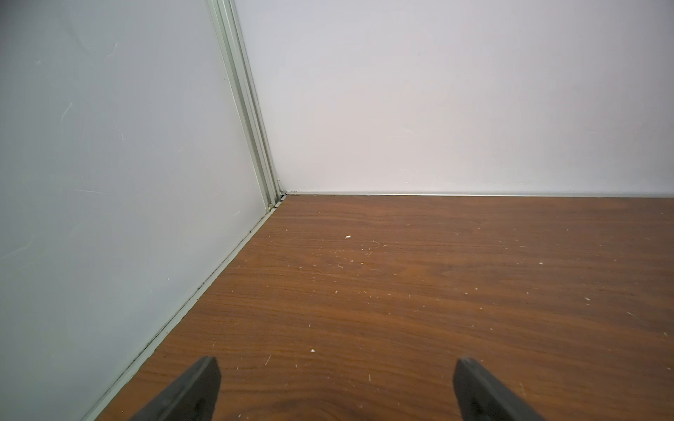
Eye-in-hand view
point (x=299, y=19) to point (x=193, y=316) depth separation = 12.1 centimeters
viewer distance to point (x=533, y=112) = 37.3 centimeters
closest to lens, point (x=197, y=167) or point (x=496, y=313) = Point (x=496, y=313)
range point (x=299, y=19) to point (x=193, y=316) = 44.1 centimeters
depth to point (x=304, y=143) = 48.9 centimeters
